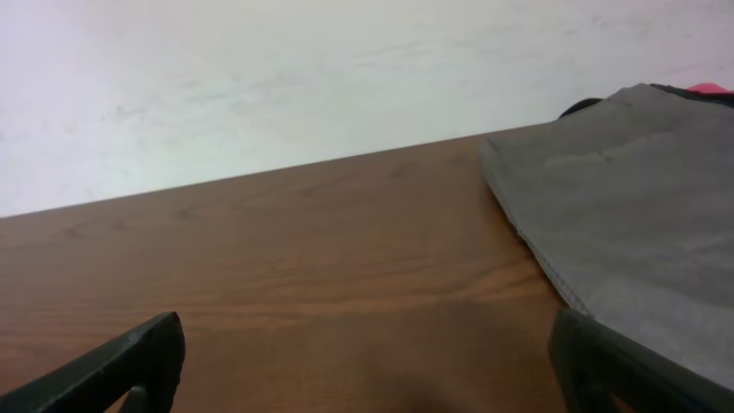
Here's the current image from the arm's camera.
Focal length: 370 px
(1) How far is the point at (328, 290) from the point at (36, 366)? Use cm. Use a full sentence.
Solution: Going straight from the point at (328, 290) to the point at (36, 366) covers 28.7 cm.
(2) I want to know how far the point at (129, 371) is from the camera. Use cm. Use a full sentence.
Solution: The point at (129, 371) lies at roughly 7.6 cm from the camera.
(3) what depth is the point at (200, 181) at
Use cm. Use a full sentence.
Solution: The point at (200, 181) appears at a camera distance of 62.9 cm.
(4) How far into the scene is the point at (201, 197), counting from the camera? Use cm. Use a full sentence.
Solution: The distance between the lens and the point at (201, 197) is 59.9 cm.
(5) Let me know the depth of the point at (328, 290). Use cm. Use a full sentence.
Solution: The estimated depth of the point at (328, 290) from the camera is 35.7 cm.
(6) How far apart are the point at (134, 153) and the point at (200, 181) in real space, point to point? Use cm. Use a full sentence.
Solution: The point at (134, 153) and the point at (200, 181) sit about 10.9 cm from each other.
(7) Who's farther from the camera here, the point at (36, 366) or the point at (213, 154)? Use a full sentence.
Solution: Depth comparison of the point at (36, 366) and the point at (213, 154): the farther is the point at (213, 154).
